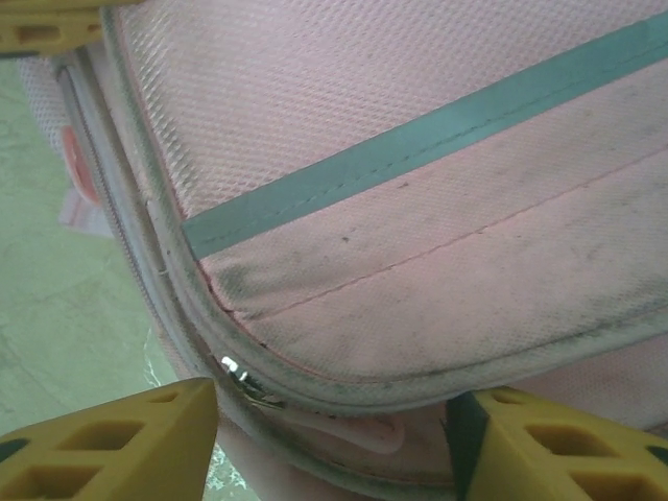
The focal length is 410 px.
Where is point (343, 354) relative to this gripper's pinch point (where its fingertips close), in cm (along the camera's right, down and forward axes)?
(0.2, -1.1, -0.6)

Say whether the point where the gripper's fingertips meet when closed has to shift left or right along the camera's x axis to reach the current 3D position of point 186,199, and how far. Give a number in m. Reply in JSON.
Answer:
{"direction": "left", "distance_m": 0.032}

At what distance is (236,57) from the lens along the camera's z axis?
0.298 ft

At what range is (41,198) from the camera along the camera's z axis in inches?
10.14

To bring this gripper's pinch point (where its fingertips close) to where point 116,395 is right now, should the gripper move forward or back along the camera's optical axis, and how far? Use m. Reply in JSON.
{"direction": "forward", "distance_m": 0.122}

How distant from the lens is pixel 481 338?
86 mm

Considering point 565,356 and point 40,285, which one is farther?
point 40,285

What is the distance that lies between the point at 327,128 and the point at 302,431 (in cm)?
7.0

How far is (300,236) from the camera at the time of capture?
0.087 meters

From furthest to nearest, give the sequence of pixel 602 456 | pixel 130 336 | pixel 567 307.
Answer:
pixel 130 336 > pixel 567 307 > pixel 602 456

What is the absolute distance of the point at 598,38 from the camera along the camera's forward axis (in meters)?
0.084

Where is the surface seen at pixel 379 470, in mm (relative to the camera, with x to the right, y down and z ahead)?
(12, 54, 100)

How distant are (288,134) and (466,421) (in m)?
0.070

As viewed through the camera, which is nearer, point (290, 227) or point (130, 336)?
point (290, 227)

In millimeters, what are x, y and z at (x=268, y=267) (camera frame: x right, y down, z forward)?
(-13, 4, 87)

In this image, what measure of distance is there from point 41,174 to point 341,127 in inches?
10.19

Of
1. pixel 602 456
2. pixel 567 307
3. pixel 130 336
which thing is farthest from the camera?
pixel 130 336

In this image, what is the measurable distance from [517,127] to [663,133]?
3.2cm

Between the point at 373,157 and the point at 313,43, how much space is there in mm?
29

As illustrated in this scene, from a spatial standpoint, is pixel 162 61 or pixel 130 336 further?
pixel 130 336

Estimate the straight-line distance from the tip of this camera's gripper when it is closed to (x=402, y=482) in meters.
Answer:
0.029

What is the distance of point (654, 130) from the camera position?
8.6 cm

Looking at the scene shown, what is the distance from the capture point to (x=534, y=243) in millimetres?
87

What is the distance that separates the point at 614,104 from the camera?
85 mm

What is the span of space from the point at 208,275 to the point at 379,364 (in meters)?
0.041

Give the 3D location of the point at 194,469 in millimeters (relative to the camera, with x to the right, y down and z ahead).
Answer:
(-27, 44, 82)

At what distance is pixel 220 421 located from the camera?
101mm
